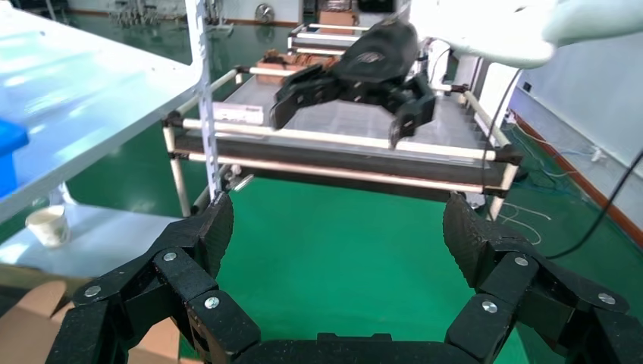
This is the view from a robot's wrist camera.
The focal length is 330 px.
- Need depth of the surface at (531, 207) from the camera. Round it.
- approximately 2.10 m
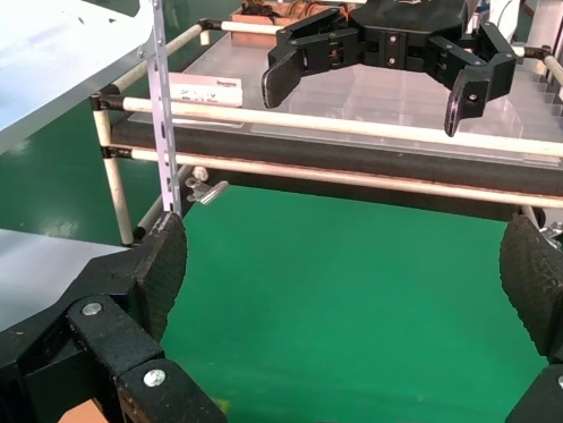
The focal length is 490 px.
- Need depth of the surface at (432, 199) from the camera. Round it.
- approximately 1.00 m
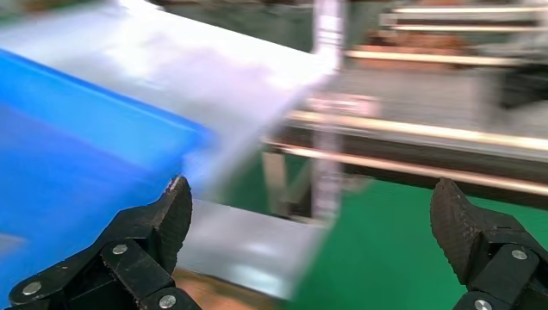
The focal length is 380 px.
- Need depth of the surface at (538, 164) from the camera. Round it.
- approximately 0.85 m
